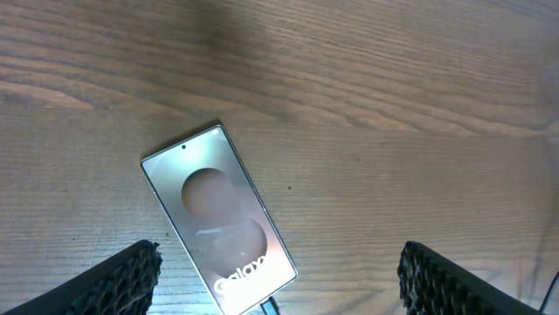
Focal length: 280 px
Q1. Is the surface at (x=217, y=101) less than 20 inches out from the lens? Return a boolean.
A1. True

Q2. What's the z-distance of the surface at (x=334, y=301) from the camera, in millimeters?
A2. Around 297 millimeters.

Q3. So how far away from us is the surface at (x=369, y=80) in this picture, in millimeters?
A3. Around 332 millimeters.

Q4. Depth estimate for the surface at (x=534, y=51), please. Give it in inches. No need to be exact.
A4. Around 17 inches.

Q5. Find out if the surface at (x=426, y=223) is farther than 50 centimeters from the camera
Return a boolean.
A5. False

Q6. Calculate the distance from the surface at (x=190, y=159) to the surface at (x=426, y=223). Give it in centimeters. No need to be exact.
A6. Around 28 centimeters.

